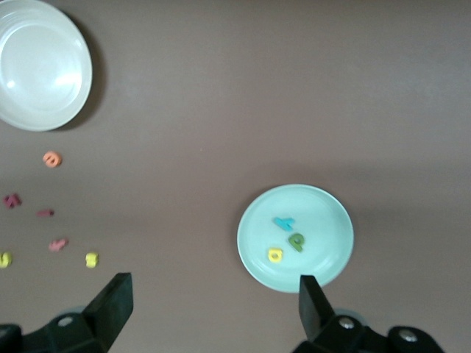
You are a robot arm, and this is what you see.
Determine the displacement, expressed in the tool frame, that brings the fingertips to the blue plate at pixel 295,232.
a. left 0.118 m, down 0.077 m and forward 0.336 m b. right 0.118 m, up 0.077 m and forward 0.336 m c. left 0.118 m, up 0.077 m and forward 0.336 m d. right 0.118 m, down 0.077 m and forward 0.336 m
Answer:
d.
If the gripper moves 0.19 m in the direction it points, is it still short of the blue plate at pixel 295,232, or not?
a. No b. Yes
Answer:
b.
